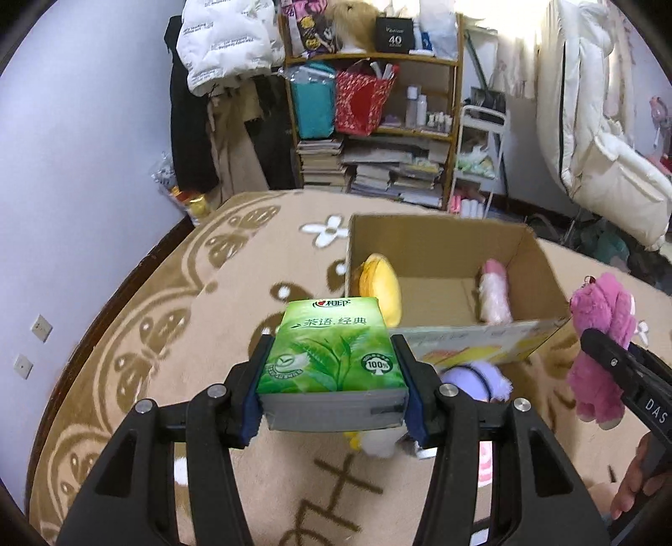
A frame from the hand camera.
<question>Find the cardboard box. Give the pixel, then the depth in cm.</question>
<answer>(437, 248), 31.5 centimetres</answer>
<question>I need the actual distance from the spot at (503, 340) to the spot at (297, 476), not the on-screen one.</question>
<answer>Estimated: 24.7 centimetres.</answer>
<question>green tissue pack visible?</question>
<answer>yes</answer>
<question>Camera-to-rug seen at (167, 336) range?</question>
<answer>Roughly 32.4 centimetres from the viewpoint.</answer>
